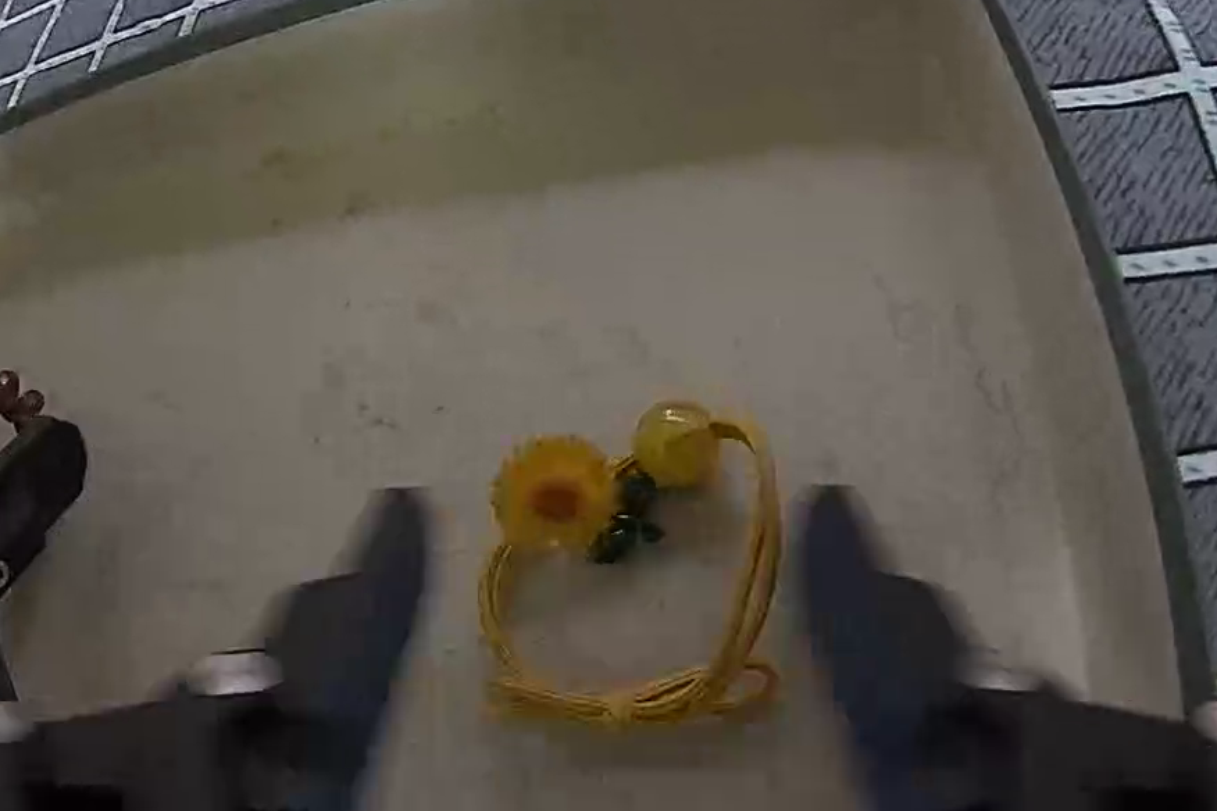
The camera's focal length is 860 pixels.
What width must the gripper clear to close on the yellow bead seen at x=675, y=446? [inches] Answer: 0.5
